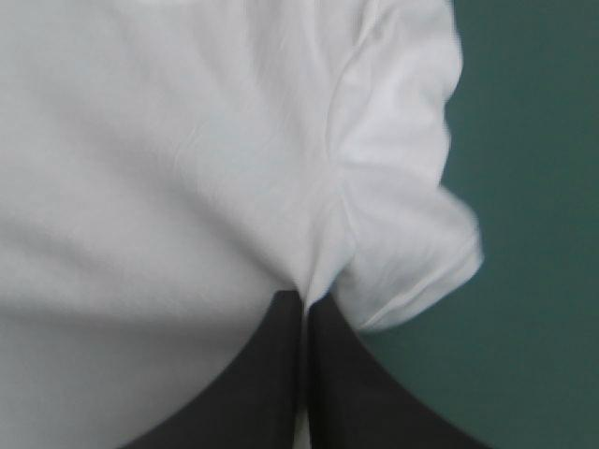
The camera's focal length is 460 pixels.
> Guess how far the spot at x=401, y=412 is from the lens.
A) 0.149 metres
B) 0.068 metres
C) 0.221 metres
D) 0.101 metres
B) 0.068 metres
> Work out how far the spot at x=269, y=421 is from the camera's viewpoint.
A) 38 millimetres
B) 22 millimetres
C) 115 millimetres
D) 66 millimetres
D) 66 millimetres
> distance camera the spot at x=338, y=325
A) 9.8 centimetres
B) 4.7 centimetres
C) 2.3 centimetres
A) 9.8 centimetres
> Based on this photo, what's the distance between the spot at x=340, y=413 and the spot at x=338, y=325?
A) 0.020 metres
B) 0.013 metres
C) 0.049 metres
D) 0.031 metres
D) 0.031 metres
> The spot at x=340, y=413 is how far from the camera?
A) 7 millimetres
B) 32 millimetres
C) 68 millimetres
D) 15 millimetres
C) 68 millimetres
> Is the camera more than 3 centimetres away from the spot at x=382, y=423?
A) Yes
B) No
A) Yes
